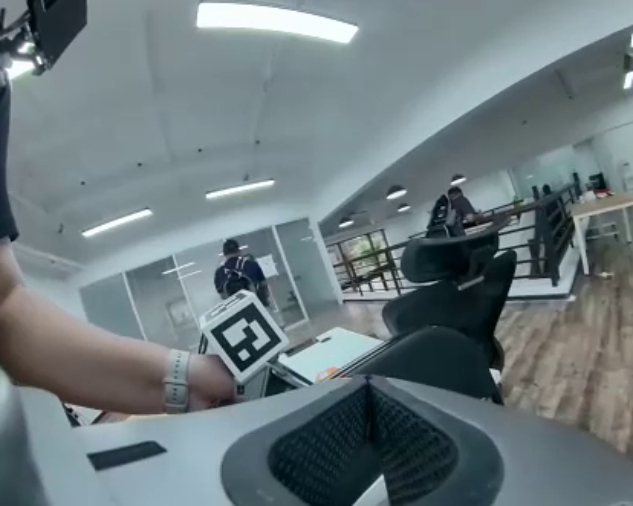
So how far away from us is the spot at pixel [548, 407] in this picture? In m, please.
=> approximately 0.67m
How far off is the spot at pixel [269, 167] from the spot at pixel [460, 57]? In m, please.
=> approximately 4.33m
Do you think the spot at pixel [460, 57] or the spot at pixel [453, 318] is closer to the camera?
=> the spot at pixel [453, 318]
What's the distance from my viewpoint to the spot at pixel [214, 78]? In m, please.
=> approximately 2.50m
